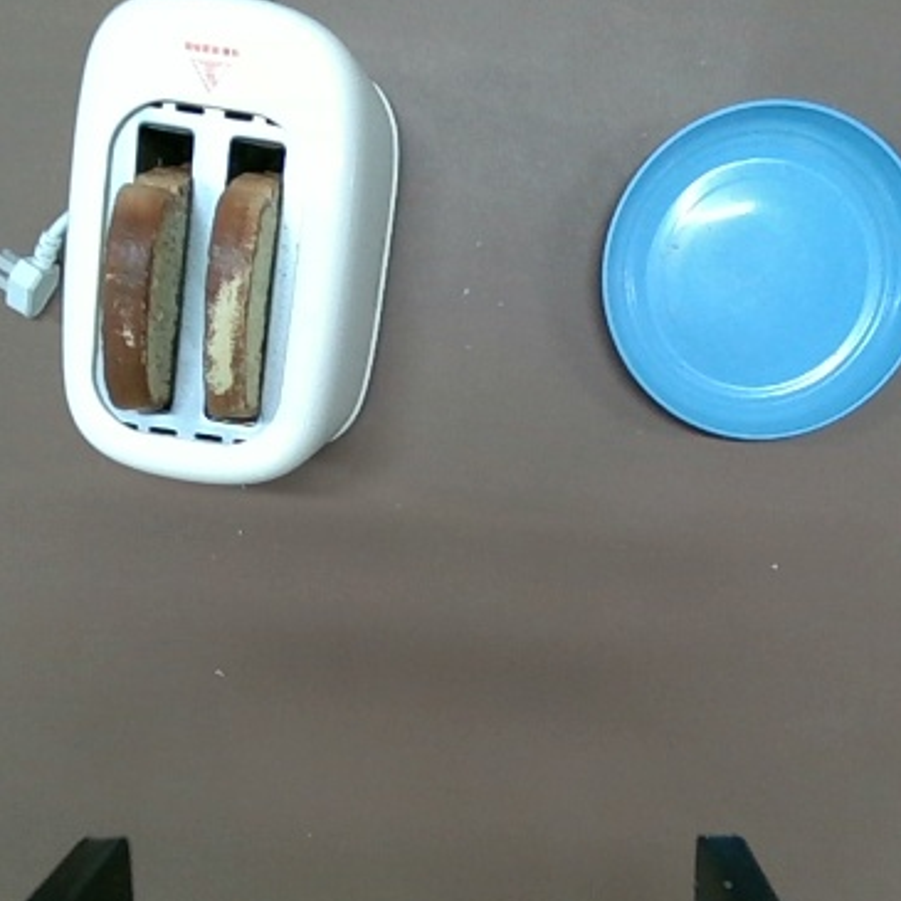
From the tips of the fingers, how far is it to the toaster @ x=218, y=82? 36.5 cm.
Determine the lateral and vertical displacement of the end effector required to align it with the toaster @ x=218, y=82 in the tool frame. Left by 10.3 cm and up by 22.0 cm.
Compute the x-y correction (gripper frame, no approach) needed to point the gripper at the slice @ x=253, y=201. Left by 8.3 cm and up by 16.2 cm.
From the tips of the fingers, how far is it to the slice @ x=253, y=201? 30.5 cm.
